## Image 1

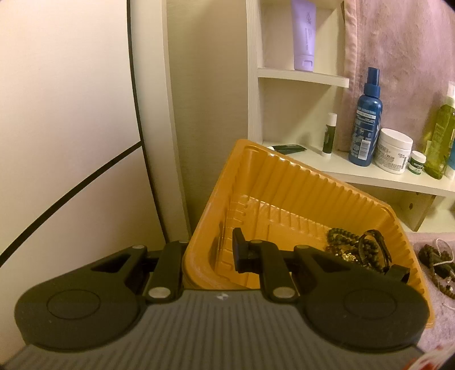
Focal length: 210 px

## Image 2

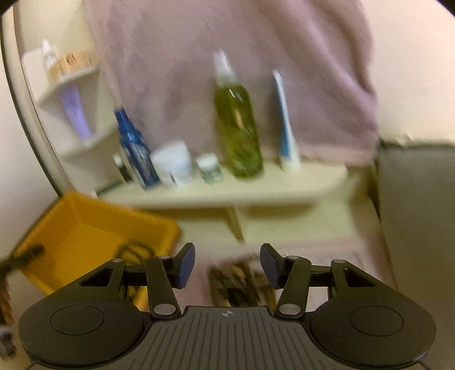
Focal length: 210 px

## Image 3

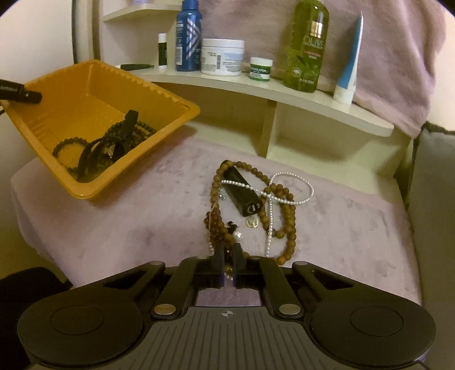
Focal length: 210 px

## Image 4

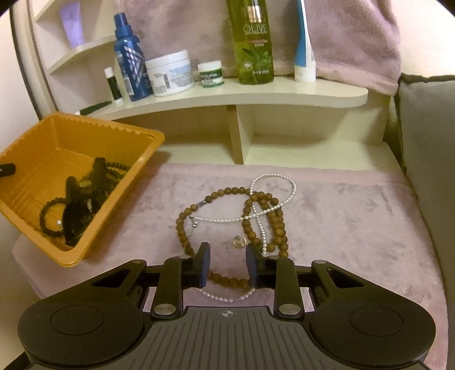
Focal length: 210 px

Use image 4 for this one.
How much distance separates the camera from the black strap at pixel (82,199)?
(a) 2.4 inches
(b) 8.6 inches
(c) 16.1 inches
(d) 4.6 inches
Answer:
(b)
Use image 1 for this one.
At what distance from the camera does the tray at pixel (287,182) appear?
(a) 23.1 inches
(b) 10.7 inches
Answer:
(b)
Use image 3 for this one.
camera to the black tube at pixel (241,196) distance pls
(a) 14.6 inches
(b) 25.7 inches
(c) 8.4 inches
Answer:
(c)
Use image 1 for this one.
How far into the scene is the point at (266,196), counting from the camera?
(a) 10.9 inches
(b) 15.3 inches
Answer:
(a)
